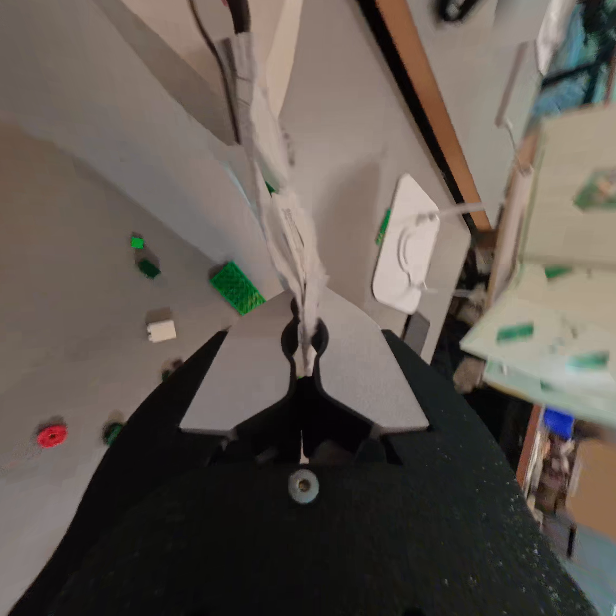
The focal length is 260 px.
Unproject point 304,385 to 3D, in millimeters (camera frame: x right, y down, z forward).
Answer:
(-3, 70, 234)

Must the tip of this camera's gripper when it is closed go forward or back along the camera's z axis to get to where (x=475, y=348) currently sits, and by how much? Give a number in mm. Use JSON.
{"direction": "forward", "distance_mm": 206}

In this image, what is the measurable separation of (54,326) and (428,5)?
0.555 metres

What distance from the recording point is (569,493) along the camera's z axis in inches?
44.56

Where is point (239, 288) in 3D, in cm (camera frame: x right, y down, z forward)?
(-7.4, -2.1, 28.0)

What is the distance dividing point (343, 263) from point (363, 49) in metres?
0.280

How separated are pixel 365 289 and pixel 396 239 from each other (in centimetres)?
11.3

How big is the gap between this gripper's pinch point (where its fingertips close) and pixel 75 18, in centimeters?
24.7

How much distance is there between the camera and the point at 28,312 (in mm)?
184

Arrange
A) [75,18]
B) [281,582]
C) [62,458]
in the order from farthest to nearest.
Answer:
[62,458]
[75,18]
[281,582]

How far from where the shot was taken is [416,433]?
0.063 meters

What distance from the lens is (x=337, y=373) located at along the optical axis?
0.257 ft

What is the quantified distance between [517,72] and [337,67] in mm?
558

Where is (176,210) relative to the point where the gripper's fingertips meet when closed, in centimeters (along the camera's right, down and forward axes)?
(-11.7, -7.8, 9.0)

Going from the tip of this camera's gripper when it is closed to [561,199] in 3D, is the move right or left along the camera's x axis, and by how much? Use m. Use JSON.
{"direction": "right", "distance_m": 0.316}

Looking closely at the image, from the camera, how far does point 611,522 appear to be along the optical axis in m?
1.020

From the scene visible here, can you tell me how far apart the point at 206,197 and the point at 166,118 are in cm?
6.5

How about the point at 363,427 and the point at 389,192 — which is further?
the point at 389,192

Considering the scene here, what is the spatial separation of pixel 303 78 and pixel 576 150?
0.341m

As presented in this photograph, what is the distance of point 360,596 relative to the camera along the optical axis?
38 millimetres

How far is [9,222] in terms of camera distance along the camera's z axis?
0.172 m

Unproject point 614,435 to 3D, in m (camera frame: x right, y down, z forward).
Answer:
(2.451, 1.021, 2.064)

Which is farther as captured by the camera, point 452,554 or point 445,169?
point 445,169

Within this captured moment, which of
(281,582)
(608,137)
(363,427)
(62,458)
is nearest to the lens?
(281,582)

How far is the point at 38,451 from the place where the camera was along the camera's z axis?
19.9 centimetres

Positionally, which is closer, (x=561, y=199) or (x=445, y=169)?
(x=561, y=199)

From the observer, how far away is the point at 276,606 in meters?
0.037
